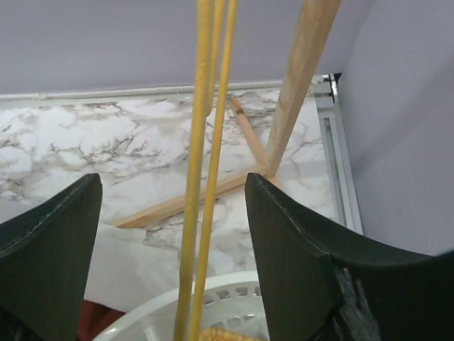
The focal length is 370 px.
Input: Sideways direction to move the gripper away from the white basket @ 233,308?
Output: left
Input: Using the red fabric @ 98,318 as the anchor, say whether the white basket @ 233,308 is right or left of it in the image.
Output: right
